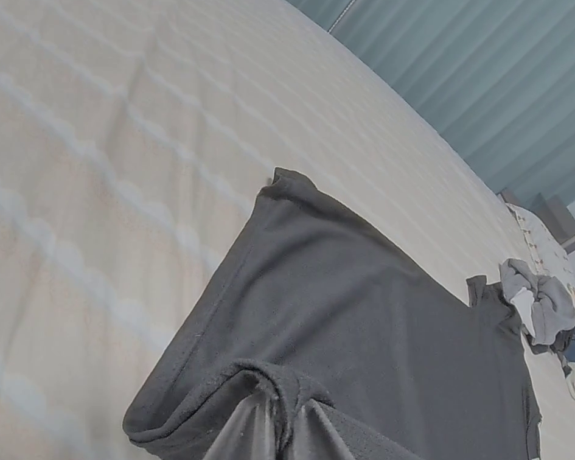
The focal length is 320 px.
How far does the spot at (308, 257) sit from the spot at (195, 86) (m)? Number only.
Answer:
0.250
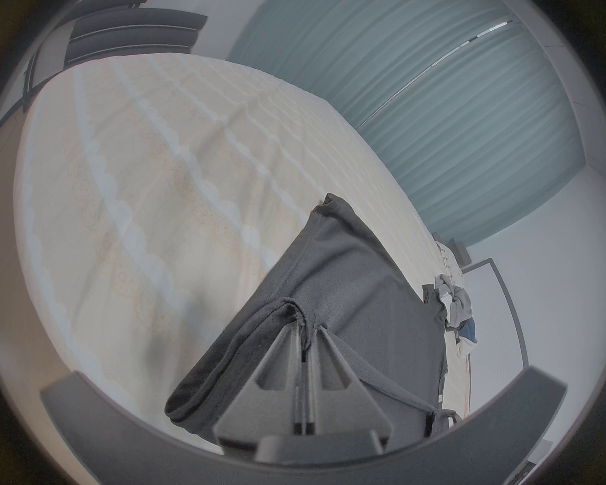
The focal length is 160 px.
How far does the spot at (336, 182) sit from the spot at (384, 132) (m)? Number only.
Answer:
1.343
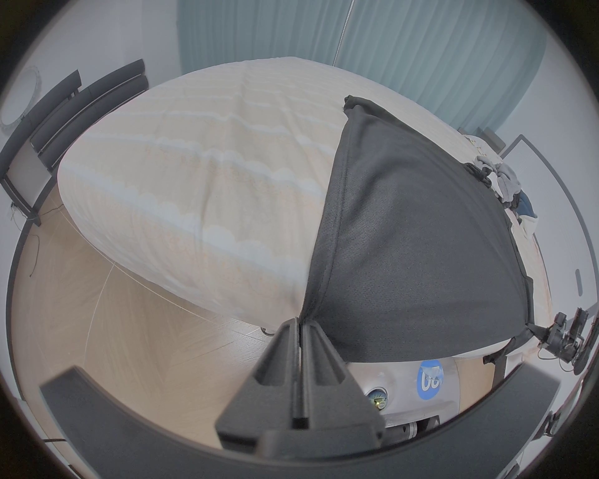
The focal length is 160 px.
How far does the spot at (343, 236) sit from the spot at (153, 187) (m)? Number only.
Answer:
0.174
